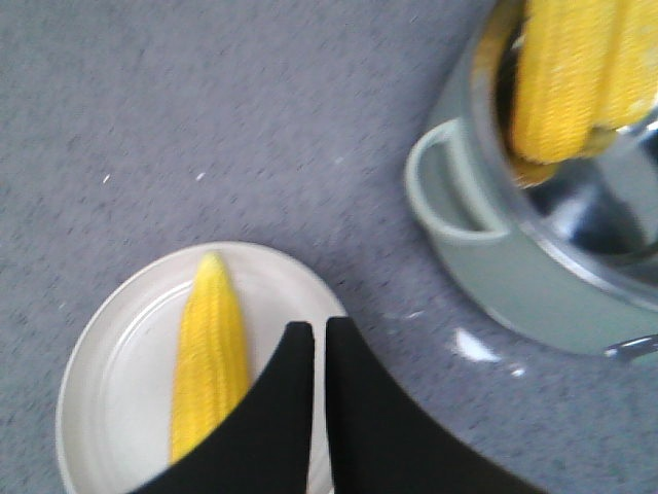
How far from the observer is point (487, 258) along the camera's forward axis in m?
0.292

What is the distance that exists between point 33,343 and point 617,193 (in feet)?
1.408

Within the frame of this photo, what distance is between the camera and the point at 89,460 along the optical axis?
0.314m

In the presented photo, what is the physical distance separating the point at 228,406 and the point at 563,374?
22.8cm

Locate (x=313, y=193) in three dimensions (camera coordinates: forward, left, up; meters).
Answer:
(0.395, 0.006, 0.021)

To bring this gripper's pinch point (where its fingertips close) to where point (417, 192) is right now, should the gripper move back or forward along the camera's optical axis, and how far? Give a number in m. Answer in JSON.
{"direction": "forward", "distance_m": 0.144}

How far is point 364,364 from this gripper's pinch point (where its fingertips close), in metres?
0.028

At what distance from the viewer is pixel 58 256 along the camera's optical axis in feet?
1.238

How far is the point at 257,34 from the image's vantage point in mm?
445

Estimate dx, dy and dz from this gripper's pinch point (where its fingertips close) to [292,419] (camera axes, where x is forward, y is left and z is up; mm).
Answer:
(-46, 4, 1)

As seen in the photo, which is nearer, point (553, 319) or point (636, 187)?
point (553, 319)

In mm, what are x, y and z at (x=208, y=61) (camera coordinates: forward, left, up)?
(436, 96, 136)

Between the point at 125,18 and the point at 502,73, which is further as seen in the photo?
the point at 125,18

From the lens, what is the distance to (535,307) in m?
0.291

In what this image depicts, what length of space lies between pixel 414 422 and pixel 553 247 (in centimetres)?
19.9

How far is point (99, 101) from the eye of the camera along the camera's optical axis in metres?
0.423

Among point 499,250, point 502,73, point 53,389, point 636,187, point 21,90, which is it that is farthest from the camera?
point 21,90

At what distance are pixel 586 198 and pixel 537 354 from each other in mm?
119

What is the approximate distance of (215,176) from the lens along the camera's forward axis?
0.400 metres

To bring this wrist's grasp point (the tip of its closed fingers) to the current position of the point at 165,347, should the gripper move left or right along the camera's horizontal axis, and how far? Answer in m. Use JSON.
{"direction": "left", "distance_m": 0.104}

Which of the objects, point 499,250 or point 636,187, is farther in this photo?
point 636,187

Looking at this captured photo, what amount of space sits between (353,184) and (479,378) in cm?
16.7

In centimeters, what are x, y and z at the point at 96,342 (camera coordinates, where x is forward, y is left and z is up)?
(33.4, 14.7, -7.9)

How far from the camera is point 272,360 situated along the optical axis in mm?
92

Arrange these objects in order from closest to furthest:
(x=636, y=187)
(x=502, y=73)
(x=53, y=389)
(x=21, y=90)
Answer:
(x=502, y=73), (x=53, y=389), (x=636, y=187), (x=21, y=90)

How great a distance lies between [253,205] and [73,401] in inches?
7.01

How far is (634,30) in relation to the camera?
297mm
